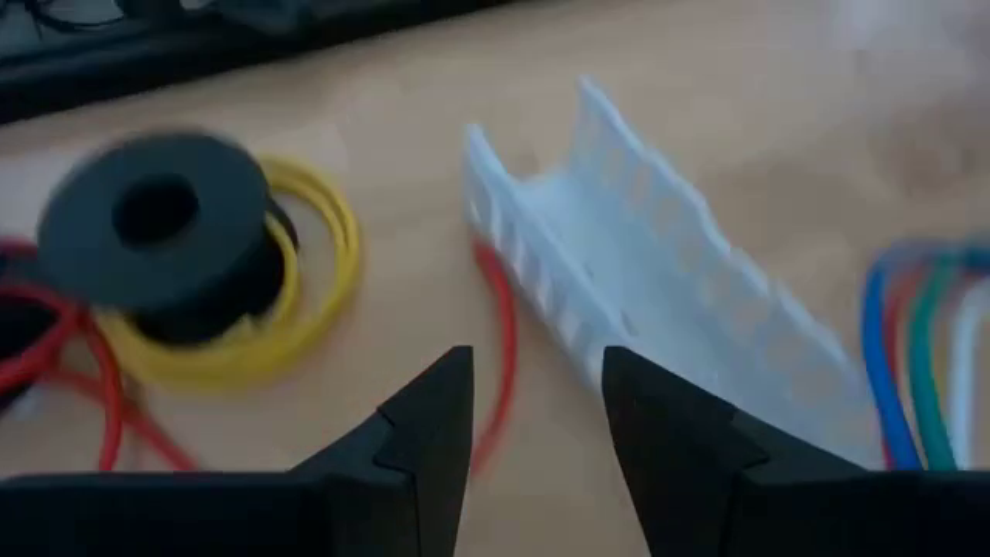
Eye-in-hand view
my fingertips and the black spool located at (155, 217): how far apart? Roughly is fine. Don't use digits.

fourteen centimetres

